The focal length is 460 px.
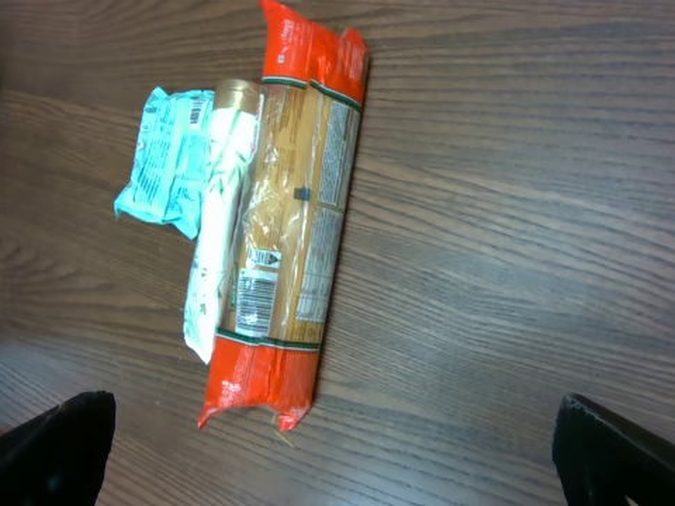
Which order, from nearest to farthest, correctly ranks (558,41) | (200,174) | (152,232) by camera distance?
(558,41) < (200,174) < (152,232)

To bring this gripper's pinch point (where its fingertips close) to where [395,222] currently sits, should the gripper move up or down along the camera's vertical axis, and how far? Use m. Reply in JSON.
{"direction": "up", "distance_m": 0.057}

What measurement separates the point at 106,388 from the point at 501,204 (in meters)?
0.377

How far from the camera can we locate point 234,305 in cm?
30.9

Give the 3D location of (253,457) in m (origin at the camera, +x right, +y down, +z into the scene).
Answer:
(-0.066, 0.160, 0.356)

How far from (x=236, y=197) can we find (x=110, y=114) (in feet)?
0.726

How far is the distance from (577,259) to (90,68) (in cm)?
49.5

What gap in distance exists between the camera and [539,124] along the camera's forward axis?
31.1cm

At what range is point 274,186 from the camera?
317 millimetres

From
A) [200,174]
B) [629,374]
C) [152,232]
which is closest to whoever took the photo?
[629,374]

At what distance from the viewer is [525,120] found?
314mm

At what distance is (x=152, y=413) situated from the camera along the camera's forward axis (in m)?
0.395

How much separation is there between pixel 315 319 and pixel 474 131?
176 mm

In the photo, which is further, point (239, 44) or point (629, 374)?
point (239, 44)

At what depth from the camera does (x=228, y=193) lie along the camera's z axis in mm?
334

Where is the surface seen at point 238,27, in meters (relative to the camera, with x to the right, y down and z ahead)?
(-0.090, -0.205, 0.411)

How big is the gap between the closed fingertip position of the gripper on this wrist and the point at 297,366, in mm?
228

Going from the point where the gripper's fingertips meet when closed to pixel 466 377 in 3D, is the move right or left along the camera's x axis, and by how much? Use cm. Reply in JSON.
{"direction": "right", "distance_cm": 8.8}

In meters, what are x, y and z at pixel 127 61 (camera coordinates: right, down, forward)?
(-0.214, -0.195, 0.456)

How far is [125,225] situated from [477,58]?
339mm

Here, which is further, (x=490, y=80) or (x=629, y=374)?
(x=490, y=80)

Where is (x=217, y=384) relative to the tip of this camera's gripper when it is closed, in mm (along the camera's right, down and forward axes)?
(-80, 54, 212)

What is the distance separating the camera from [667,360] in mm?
270

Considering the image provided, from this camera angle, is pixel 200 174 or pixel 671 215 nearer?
pixel 671 215

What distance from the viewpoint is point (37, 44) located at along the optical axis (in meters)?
0.511

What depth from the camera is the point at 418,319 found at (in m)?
0.324

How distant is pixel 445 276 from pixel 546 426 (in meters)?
0.114
